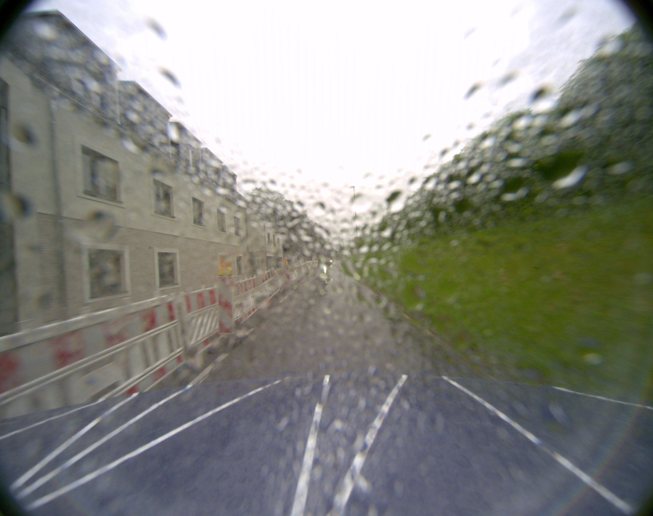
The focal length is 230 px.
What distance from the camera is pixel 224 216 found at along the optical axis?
14779 mm

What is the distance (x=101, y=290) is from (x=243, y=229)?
11.6 meters

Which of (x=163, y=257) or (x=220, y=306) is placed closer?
(x=220, y=306)

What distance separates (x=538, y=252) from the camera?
185 inches

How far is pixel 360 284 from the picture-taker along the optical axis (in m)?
14.8

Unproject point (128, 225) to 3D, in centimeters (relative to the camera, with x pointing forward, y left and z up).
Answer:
(761, 663, 115)

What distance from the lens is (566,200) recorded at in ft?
20.0

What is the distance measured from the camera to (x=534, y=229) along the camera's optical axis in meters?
6.32

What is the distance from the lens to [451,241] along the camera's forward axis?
31.5 feet

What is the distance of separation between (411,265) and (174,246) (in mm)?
10328

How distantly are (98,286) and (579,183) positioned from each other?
12.8 metres

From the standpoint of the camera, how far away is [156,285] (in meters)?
8.61

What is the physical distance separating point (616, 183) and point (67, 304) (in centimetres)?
1296

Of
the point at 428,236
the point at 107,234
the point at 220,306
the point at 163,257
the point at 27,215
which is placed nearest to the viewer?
the point at 220,306

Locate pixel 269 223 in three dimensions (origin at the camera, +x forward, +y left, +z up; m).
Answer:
(25.03, 6.38, 4.07)

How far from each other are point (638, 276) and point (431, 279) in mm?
4766

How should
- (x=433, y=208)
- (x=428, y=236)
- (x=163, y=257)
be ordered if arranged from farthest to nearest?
(x=428, y=236), (x=433, y=208), (x=163, y=257)

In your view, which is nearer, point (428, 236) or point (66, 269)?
point (66, 269)

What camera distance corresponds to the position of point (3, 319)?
558 centimetres

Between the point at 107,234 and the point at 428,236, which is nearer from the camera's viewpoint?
the point at 107,234

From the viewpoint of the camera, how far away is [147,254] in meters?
8.31

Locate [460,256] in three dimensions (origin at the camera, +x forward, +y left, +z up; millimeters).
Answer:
(7454, -4315, 132)

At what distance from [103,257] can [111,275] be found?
67 cm
